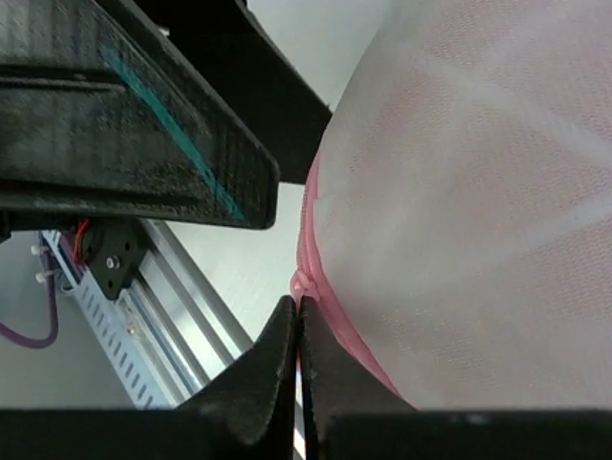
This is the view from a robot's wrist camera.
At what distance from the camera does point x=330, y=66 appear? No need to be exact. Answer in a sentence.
Point x=330, y=66 lies at roughly 30 cm from the camera.
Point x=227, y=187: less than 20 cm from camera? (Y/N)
Y
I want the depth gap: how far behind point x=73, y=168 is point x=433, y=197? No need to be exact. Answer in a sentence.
The additional distance from the camera to point x=433, y=197, beyond point x=73, y=168, is 13 cm.
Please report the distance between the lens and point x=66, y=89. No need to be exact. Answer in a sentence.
The range from the camera to point x=66, y=89 is 10 cm.
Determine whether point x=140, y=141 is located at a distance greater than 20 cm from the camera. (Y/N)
N
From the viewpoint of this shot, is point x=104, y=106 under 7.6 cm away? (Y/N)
N
